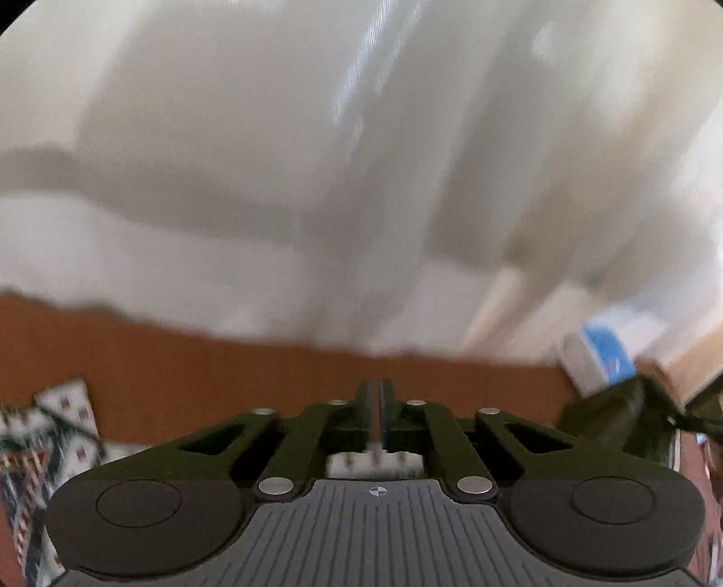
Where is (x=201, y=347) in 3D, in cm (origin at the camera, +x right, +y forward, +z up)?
(-13.0, 23.7, -3.0)

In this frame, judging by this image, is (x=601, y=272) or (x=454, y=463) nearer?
(x=454, y=463)

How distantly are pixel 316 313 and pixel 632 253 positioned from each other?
360 mm

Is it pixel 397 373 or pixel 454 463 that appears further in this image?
pixel 397 373

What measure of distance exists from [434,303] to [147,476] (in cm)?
27.8

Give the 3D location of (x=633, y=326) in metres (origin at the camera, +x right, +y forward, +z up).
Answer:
(0.441, 0.441, -0.028)

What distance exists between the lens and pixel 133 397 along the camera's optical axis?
18.7 centimetres

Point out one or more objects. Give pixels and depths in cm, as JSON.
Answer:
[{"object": "brown table", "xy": [203, 375], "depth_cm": 22.3}]

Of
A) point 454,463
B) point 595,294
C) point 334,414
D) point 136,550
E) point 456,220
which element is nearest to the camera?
point 136,550

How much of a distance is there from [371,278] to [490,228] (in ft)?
0.347

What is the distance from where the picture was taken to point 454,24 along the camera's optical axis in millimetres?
137

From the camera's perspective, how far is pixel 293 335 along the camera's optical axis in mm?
292

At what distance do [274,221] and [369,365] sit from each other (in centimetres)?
15.0

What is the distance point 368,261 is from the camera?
10.25 inches

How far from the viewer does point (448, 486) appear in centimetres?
6.0

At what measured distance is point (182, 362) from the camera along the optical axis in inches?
8.74

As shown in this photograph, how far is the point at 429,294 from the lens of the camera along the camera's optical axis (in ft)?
0.980

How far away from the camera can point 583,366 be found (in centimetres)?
39.3
